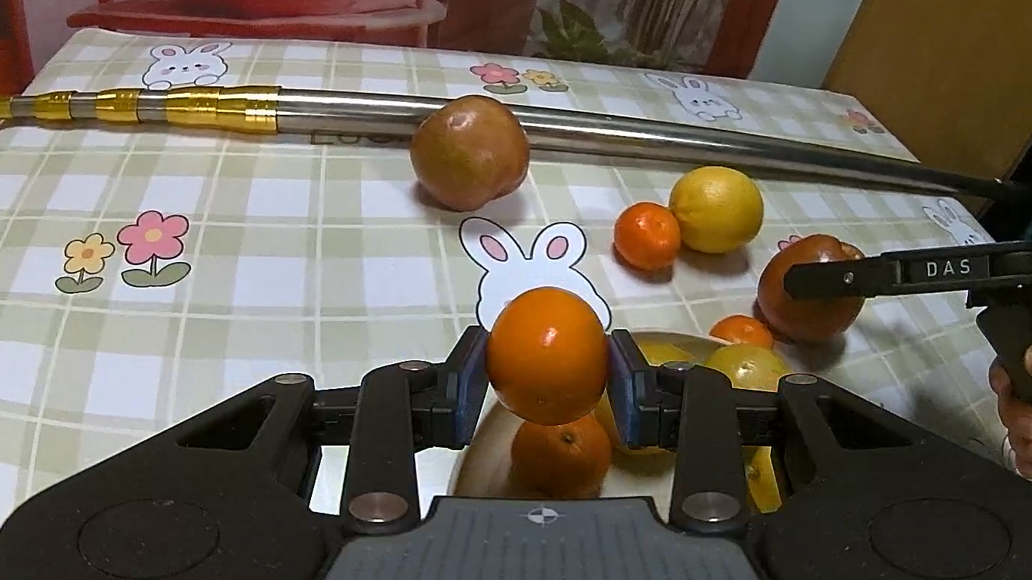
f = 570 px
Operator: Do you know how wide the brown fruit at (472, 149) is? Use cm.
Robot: 6.3 centimetres.
